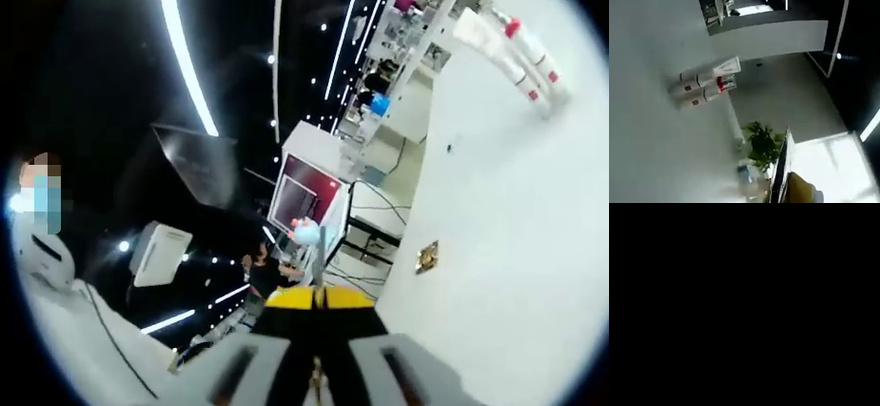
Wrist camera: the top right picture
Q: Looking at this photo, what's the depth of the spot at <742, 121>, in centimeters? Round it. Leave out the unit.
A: 303
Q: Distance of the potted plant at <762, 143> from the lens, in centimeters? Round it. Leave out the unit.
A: 119
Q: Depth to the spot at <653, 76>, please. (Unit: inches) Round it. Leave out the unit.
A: 14
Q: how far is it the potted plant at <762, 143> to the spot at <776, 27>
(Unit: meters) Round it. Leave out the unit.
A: 2.17
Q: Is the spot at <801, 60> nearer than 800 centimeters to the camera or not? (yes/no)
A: Yes
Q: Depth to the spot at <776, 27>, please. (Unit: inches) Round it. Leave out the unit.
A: 104
